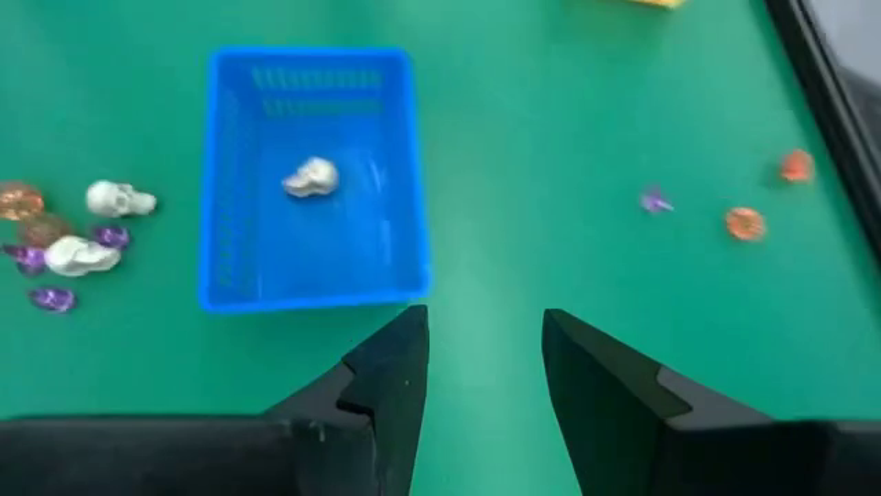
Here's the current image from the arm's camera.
Relative to the jaws, the side-to-side position of the white skull at (114, 200) is 0.206 metres left.
I need to move sideways to line up with the small purple trinket at (52, 298), and the move is 0.236 metres left.
To be level with the small purple trinket at (52, 298), the gripper must still advance 0.131 metres.
The gap between the jaw tips and the purple cone-shaped trinket at (112, 236) is about 0.261 metres.
